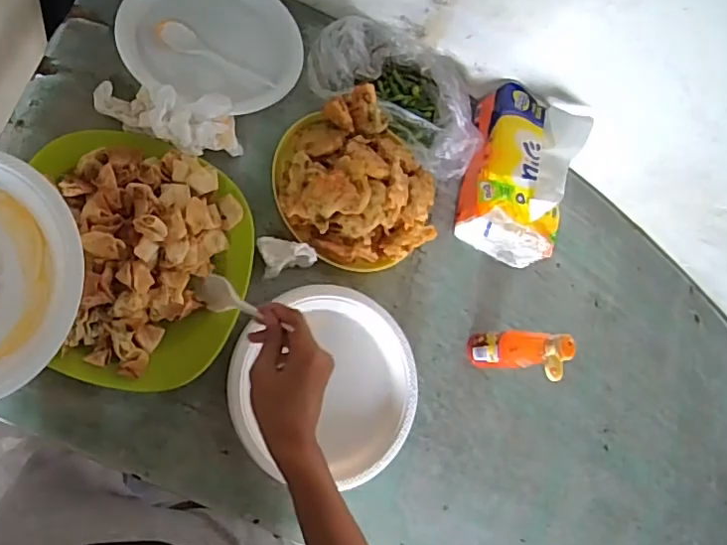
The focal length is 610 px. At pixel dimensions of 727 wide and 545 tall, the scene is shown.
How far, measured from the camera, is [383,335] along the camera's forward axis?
0.659 meters

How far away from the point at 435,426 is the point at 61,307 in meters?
0.446

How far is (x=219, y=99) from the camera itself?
0.594m

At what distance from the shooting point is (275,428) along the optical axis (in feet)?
1.546

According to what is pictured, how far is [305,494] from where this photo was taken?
0.447m

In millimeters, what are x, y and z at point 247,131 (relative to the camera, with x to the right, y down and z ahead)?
(-119, -156, 662)

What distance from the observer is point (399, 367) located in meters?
0.661

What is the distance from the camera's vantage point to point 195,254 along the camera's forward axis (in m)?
0.555

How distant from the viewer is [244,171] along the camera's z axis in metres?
0.655

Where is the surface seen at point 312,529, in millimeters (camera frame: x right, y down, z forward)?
(-31, 193, 439)

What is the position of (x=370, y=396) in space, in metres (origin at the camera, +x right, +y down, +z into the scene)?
(0.009, 0.134, 0.675)

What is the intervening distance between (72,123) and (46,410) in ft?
0.993

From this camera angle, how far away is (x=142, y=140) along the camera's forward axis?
57.7cm

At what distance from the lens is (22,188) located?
0.413 metres
